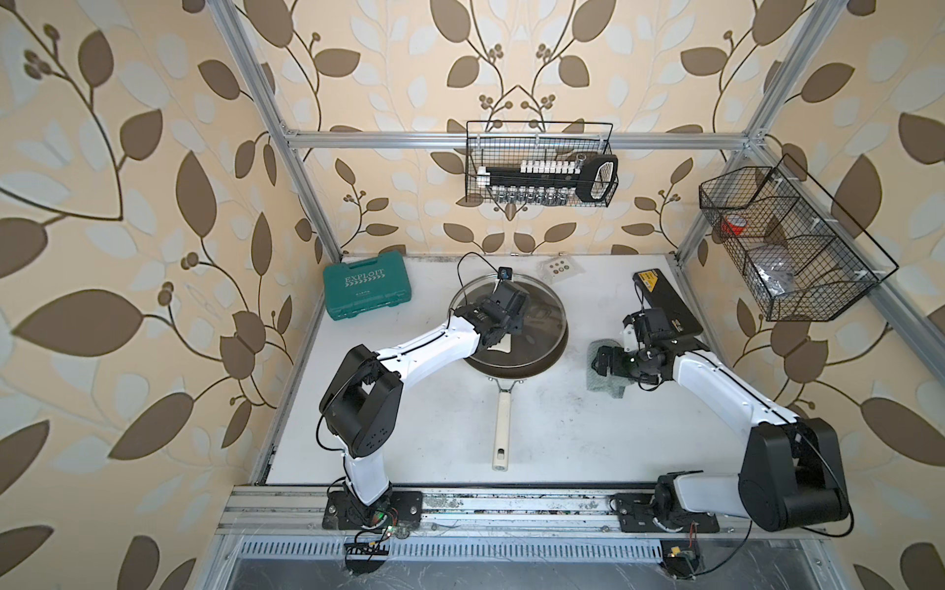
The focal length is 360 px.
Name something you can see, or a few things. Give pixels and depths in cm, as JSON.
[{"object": "black socket set holder", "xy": [593, 177], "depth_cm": 85.1}, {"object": "clear plastic bag", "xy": [777, 275], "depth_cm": 73.9}, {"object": "green plastic tool case", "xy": [357, 285], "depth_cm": 108.5}]
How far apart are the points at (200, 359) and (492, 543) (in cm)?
67.0
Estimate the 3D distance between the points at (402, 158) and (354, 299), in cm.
42.3
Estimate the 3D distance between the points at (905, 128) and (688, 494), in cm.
71.7
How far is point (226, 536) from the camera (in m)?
0.727
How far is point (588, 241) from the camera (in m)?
1.221
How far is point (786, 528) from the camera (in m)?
0.418
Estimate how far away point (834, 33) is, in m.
0.738
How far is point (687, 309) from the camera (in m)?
1.068
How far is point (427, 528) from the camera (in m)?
0.732
